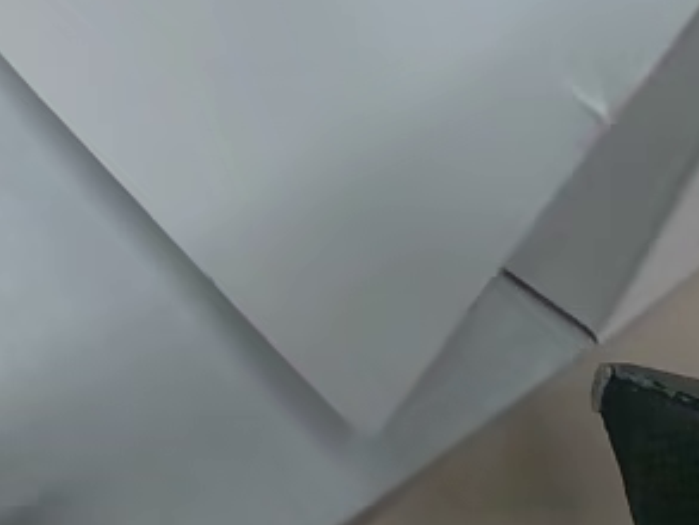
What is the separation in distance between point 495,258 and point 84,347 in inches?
2.32

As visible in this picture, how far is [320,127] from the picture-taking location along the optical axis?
113 millimetres

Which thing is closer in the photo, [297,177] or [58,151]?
[297,177]

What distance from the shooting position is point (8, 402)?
121 mm

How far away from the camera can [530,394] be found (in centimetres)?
13.1

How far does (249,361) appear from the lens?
0.13 m

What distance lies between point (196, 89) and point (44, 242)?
1.43 inches

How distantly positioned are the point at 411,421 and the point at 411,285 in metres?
0.02

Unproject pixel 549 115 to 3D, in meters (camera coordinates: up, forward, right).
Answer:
(0.014, 0.097, 0.019)

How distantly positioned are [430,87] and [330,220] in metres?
0.02

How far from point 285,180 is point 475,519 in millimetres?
48

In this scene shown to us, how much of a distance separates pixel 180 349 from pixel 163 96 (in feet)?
0.12

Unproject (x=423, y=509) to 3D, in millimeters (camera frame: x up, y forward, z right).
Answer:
(-31, 119, 9)

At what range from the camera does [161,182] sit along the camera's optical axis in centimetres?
13.5

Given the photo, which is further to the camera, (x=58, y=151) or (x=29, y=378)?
(x=58, y=151)

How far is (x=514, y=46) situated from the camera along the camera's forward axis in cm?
9.8

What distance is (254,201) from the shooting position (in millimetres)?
123

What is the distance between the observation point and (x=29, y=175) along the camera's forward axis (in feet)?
0.49

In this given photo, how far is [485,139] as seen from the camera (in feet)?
0.33

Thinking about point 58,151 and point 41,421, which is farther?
point 58,151

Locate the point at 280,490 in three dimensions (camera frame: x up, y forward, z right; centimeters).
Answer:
(-2.9, 11.9, -0.9)
